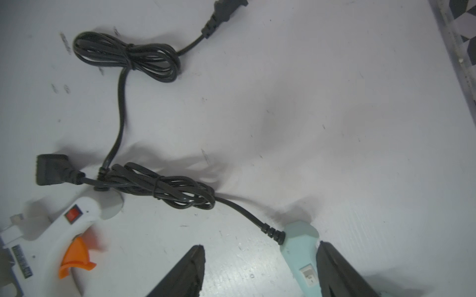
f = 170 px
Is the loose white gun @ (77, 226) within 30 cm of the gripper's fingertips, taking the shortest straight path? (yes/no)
yes
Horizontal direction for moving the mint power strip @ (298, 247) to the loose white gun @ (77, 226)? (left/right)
left
